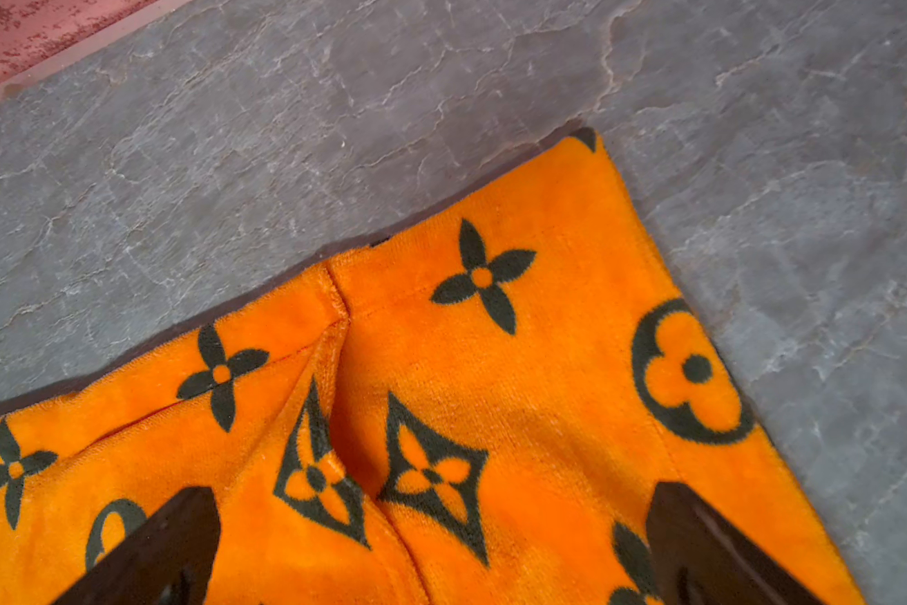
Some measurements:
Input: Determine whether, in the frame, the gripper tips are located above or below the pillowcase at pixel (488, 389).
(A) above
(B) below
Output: (B)
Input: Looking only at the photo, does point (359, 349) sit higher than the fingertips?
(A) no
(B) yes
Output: (B)
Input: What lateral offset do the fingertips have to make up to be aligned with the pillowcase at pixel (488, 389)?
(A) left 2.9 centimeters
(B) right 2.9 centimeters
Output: (B)
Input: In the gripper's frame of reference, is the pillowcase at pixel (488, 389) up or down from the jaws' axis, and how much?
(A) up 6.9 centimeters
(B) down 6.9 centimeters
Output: (B)
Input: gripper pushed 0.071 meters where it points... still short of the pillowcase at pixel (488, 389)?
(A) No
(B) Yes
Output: (B)
